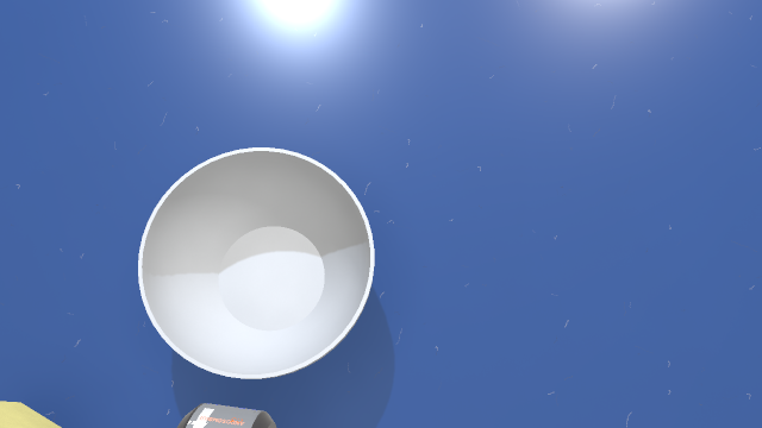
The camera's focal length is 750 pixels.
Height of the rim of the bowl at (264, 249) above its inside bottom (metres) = 0.046 meters
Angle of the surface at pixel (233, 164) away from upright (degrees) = 9°
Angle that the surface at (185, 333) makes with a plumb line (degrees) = 22°
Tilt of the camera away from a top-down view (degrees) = 16°
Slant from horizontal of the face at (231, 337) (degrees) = 46°
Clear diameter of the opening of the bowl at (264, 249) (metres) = 0.102 meters
